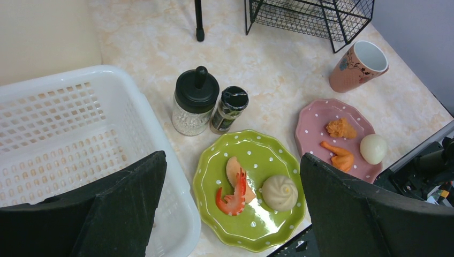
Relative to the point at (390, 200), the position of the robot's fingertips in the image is higher.
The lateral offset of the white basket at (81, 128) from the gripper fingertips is 22.8 centimetres to the left.
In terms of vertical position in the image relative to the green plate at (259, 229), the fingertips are further up.
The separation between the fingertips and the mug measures 42.4 centimetres.
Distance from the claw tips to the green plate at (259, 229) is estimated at 26.1 centimetres.
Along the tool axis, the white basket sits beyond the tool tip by 14.4 centimetres.
